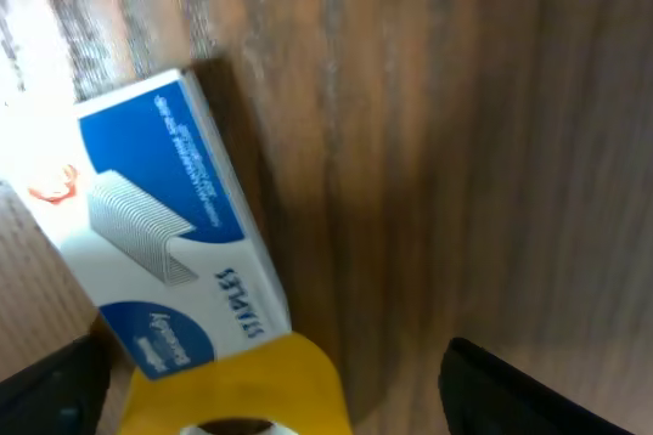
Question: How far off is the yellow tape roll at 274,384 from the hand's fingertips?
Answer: 1.5 centimeters in a straight line.

